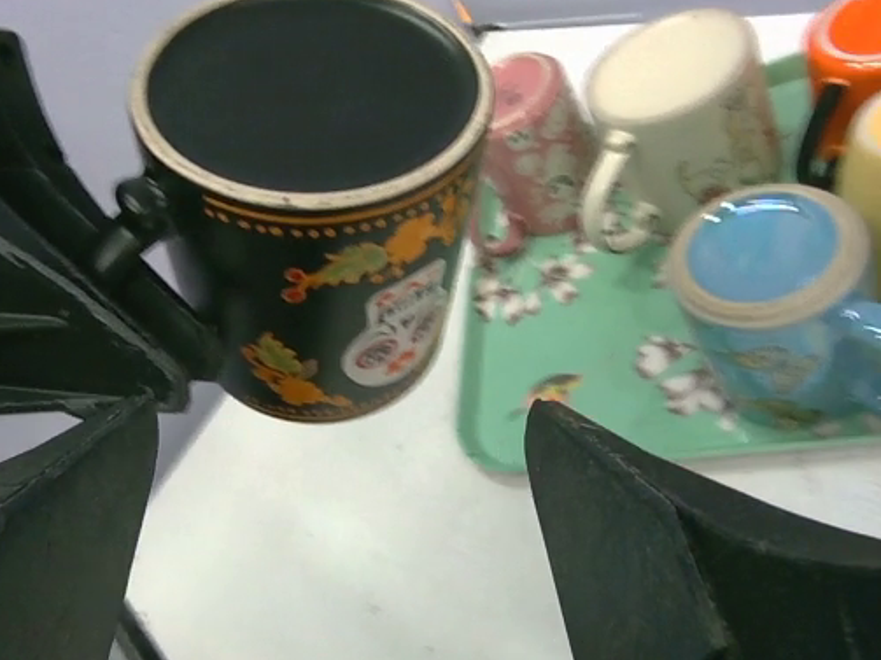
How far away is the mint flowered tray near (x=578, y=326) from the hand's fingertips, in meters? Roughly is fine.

Close to 0.38 m.

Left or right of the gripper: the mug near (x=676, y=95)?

Right.

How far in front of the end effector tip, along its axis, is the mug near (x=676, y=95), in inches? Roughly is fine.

Around 11 in to go.

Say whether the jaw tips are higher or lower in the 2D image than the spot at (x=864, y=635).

In the 2D image, the jaw tips appear higher than the spot at (x=864, y=635).

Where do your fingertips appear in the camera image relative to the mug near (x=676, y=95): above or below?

In the camera image, the fingertips are below the mug near (x=676, y=95).

